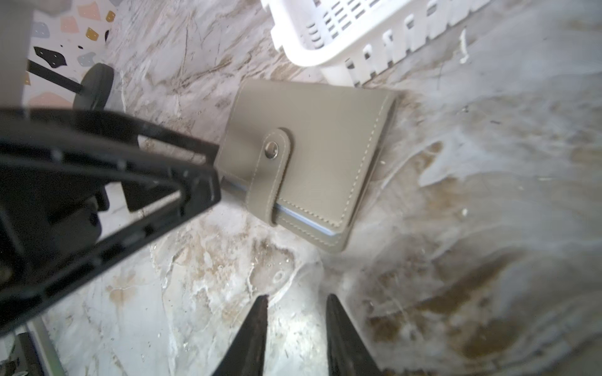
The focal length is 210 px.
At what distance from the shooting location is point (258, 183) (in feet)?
0.405

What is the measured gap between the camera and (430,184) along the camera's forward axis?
0.098 m

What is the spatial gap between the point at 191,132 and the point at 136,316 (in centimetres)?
16.4

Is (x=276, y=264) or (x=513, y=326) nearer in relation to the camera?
(x=513, y=326)

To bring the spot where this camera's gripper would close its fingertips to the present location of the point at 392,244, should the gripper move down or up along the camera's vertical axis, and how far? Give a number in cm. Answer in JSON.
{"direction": "up", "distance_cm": 2.5}

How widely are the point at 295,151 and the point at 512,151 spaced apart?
9.5 cm

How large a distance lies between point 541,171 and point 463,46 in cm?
6.4

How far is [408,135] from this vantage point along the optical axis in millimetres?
108

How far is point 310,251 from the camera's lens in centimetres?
12.1

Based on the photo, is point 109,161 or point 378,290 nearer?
point 109,161

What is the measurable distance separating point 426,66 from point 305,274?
12.3 cm

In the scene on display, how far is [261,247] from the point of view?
138 mm

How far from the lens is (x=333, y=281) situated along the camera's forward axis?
0.111 metres

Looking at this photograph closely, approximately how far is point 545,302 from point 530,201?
0.033m

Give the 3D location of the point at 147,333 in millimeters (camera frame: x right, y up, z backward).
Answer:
(-125, -114, -176)

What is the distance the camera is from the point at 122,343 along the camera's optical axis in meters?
0.190

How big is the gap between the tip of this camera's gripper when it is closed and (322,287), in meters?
0.022

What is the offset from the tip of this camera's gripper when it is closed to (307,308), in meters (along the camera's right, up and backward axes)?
(0.005, -0.011, -0.019)

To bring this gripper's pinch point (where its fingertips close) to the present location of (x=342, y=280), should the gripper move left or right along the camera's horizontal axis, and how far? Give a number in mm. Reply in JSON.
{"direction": "right", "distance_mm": 23}

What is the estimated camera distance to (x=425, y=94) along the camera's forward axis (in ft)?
0.353

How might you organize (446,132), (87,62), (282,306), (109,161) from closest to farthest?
(109,161)
(446,132)
(282,306)
(87,62)

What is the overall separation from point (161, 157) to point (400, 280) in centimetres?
11.1

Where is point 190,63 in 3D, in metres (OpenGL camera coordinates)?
(-0.119, 0.130, -0.238)

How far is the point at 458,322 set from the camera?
84 mm

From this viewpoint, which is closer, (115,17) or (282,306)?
(282,306)

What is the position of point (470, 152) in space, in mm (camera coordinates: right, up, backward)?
(77, 14, -93)

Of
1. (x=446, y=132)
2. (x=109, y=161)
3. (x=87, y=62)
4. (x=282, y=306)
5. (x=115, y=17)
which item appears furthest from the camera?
(x=87, y=62)
